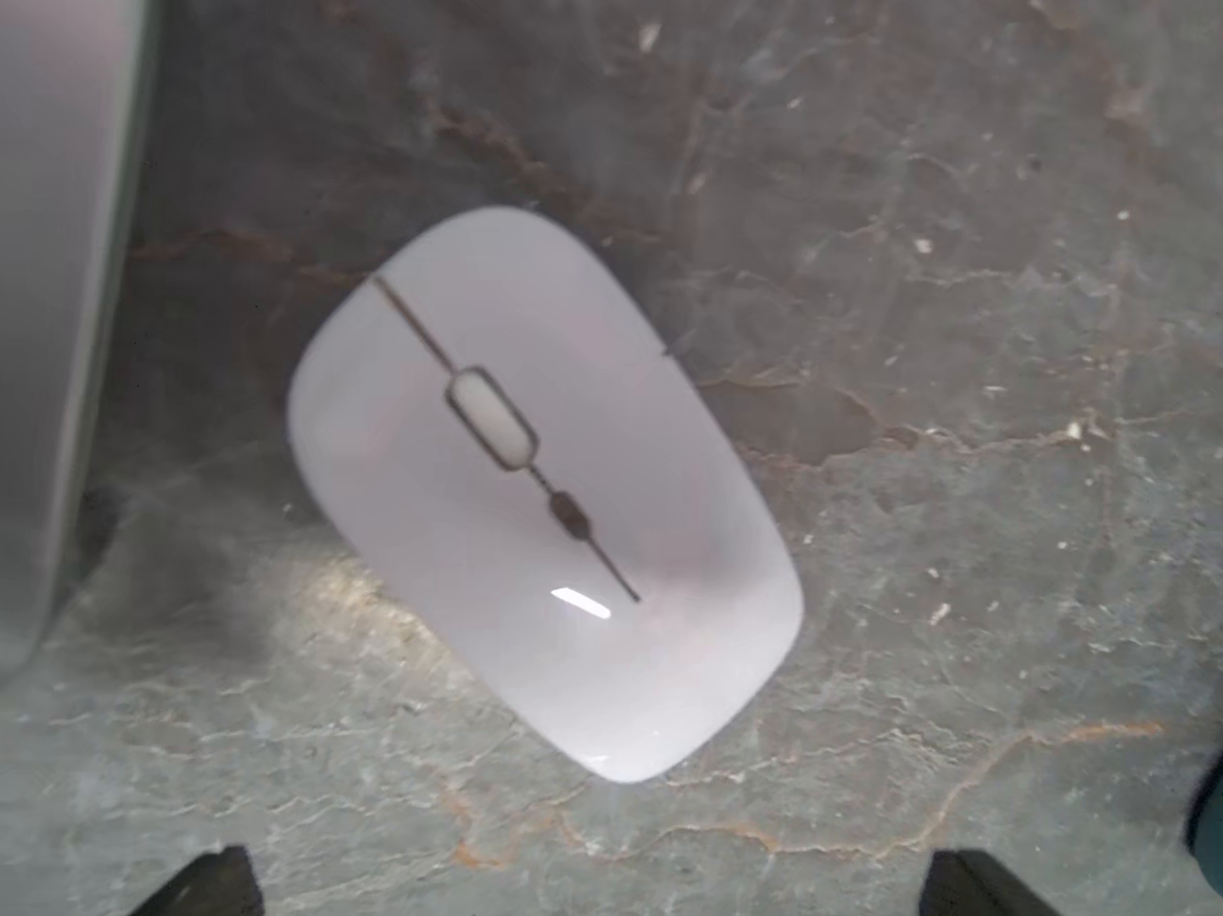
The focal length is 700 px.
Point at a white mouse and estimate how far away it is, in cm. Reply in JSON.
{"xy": [515, 457], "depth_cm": 10.5}
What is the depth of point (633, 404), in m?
0.112
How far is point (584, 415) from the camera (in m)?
0.108
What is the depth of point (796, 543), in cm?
16.2
